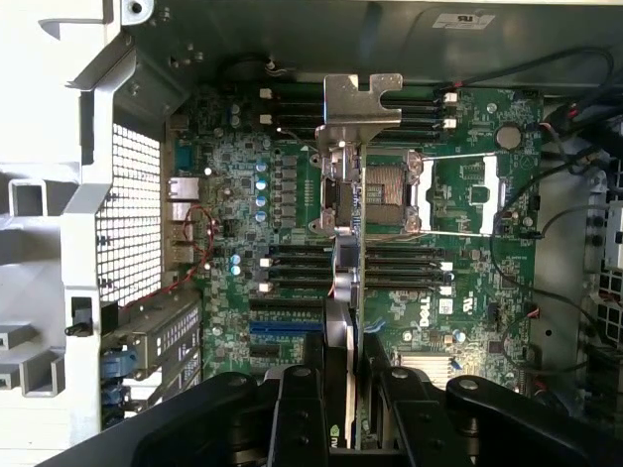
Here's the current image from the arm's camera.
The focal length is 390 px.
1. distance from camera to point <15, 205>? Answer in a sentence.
It's 0.308 metres away.
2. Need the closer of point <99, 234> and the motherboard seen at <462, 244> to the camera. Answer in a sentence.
Point <99, 234> is nearer the lens.
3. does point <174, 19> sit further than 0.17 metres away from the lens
Yes
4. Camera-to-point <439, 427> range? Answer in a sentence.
I'd estimate 0.079 metres.
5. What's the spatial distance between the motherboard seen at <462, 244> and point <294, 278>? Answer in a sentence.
My estimate is 0.144 metres.
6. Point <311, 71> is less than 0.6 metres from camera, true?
Yes
